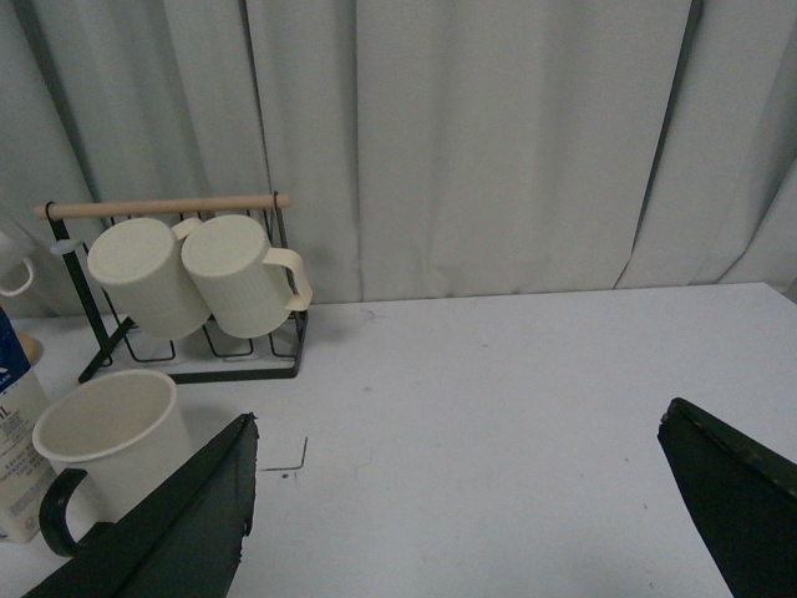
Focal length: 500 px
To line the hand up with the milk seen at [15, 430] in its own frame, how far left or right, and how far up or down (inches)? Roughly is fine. left: 11 inches, down: 7 inches
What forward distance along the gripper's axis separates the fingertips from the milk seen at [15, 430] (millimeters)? roughly 173 millimeters
